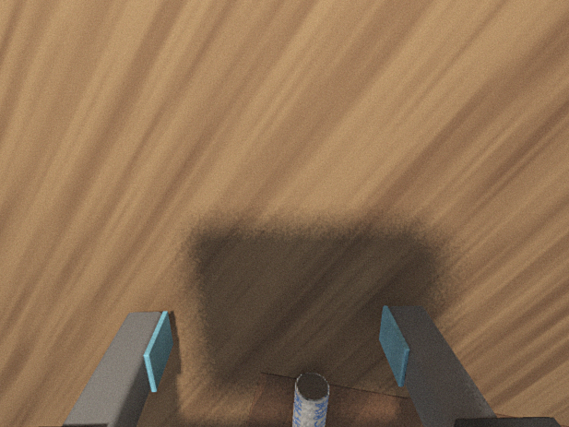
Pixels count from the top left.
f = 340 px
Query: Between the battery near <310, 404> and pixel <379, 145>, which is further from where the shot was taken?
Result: the battery near <310, 404>
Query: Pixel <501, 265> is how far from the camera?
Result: ~5.1 in
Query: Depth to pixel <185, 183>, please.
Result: ~4.5 in
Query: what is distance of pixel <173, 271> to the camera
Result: ~5.0 in
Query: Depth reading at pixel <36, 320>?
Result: ~5.3 in
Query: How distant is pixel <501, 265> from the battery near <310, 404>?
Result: ~3.6 in
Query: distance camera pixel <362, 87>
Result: ~4.1 in
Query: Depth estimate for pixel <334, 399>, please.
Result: ~6.1 in
